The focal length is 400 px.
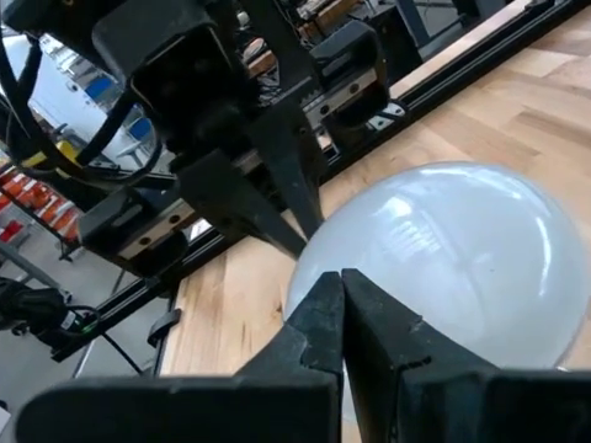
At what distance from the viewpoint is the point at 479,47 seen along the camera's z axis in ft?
1.929

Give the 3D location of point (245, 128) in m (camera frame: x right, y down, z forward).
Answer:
(-0.024, -0.044, 0.193)

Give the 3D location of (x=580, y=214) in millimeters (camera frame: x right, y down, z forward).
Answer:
(220, -5, 300)

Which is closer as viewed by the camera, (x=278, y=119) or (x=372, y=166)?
(x=278, y=119)

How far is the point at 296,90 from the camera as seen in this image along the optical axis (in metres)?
0.208

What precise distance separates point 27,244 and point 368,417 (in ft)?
15.973

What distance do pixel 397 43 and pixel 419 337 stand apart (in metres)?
2.689

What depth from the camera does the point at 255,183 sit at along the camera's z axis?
20.4 centimetres

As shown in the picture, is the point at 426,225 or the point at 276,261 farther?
the point at 276,261

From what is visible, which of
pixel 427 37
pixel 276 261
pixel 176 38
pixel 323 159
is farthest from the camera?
pixel 427 37

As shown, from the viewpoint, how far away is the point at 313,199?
0.604 ft

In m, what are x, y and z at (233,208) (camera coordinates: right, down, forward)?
(-0.029, -0.006, 0.188)

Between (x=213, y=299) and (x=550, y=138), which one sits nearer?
(x=550, y=138)

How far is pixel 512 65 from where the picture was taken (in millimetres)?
529

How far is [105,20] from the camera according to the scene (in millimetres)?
173

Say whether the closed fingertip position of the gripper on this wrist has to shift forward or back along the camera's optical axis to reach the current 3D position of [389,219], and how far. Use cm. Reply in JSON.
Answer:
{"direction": "forward", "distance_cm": 3.1}

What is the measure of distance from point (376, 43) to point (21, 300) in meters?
0.673

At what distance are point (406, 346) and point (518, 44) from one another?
62.2 cm

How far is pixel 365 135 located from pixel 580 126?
0.286 meters

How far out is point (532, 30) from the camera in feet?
1.760

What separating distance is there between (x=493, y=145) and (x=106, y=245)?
0.393m

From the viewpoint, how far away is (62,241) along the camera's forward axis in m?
3.796

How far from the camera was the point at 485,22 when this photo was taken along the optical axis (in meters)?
0.666

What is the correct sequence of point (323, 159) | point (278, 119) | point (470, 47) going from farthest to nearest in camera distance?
point (470, 47), point (323, 159), point (278, 119)

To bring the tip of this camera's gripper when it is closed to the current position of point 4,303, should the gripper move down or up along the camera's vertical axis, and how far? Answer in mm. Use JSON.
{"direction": "down", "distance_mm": 106}

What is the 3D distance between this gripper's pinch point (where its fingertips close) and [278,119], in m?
0.109

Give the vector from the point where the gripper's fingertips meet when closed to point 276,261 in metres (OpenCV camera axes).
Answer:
(-0.038, 0.034, 0.414)
